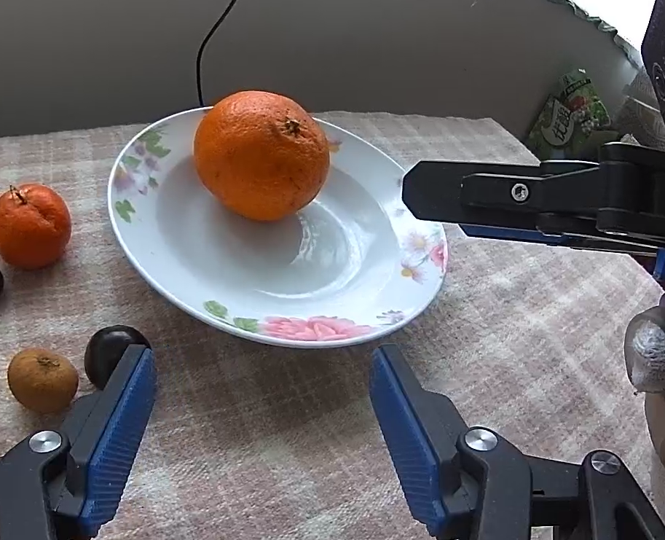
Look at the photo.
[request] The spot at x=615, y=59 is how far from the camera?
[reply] 80.9 cm
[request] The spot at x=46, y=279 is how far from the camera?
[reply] 18.1 cm
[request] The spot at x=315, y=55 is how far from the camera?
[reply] 46.6 cm
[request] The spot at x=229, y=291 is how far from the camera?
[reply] 19.9 cm
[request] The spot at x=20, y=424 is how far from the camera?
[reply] 13.6 cm
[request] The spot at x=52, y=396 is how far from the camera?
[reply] 13.5 cm
